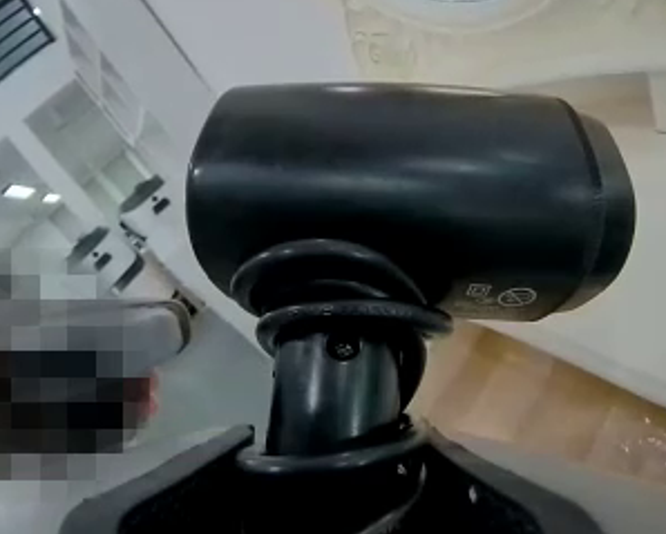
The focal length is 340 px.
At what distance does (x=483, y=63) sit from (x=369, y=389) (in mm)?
587

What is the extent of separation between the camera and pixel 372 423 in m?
0.09

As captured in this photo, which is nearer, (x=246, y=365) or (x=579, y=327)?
(x=579, y=327)

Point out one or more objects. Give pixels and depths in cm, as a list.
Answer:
- hair dryer [407, 204]: 8.6 cm

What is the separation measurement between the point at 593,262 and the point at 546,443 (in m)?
0.29

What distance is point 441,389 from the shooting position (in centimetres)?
38.3

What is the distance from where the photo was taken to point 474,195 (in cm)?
8.3

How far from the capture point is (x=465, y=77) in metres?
0.52

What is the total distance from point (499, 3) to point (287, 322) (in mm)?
555

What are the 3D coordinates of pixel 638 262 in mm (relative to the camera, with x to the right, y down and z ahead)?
(237, -3, 211)

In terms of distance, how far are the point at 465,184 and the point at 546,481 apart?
76 mm

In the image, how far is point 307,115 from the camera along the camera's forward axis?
9.3 cm

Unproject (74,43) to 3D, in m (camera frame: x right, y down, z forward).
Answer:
(-1.211, -1.055, 1.175)

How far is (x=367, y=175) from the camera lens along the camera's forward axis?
0.283ft

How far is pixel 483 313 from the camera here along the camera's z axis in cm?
10.2

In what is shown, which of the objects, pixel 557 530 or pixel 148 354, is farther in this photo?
pixel 148 354

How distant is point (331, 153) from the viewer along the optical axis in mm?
88

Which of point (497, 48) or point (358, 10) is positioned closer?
point (497, 48)
